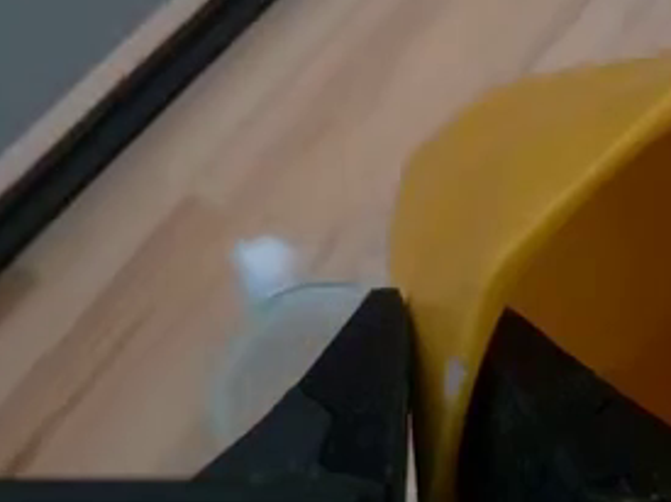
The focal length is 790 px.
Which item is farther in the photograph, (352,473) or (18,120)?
(18,120)

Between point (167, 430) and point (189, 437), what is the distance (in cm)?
1.0

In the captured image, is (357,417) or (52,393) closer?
(357,417)

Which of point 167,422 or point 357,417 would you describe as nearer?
point 357,417

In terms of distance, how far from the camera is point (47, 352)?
1.212 feet

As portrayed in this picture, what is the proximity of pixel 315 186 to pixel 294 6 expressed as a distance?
10.6 cm

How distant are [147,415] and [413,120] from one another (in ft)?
0.664

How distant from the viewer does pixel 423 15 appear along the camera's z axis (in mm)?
444

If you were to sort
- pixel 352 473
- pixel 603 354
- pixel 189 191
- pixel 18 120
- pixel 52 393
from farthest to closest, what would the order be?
pixel 18 120
pixel 189 191
pixel 52 393
pixel 603 354
pixel 352 473

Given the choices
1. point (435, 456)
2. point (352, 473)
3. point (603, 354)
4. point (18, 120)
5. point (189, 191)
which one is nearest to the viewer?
point (352, 473)

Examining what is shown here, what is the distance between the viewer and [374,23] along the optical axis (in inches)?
17.27

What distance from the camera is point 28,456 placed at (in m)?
0.357

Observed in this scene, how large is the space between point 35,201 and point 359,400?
0.329 m

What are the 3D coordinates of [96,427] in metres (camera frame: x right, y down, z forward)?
(-0.107, 0.079, 0.365)

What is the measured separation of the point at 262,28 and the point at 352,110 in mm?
68

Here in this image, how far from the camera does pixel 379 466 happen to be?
63mm

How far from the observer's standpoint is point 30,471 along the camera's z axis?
0.355m

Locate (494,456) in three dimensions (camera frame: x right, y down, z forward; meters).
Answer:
(0.016, 0.021, 0.081)

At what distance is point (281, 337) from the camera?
281 mm

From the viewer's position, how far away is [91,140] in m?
0.378

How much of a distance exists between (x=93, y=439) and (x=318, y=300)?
0.471ft

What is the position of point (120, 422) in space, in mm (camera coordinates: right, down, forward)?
(-97, 77, 367)

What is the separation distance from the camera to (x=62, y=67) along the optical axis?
130.4cm
